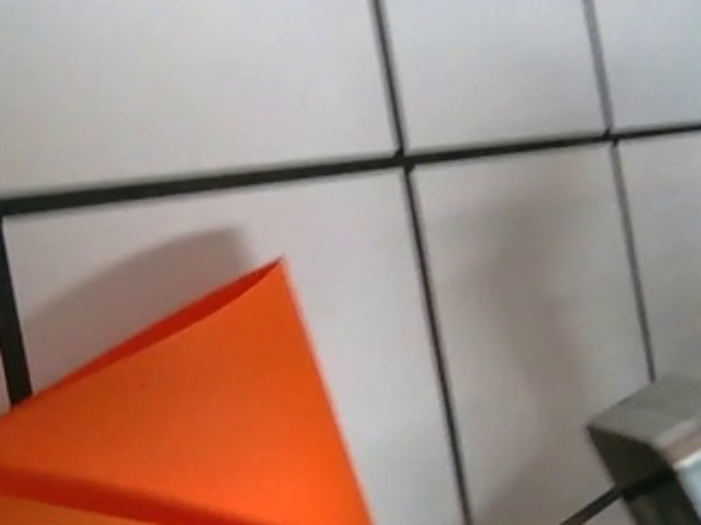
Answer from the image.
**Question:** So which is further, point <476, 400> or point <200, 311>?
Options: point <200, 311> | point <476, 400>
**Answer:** point <476, 400>

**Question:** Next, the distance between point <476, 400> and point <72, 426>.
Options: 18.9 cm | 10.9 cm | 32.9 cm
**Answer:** 10.9 cm

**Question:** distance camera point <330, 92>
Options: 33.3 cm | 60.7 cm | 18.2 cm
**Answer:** 18.2 cm

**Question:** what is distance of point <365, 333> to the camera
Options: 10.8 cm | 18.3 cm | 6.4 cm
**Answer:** 18.3 cm

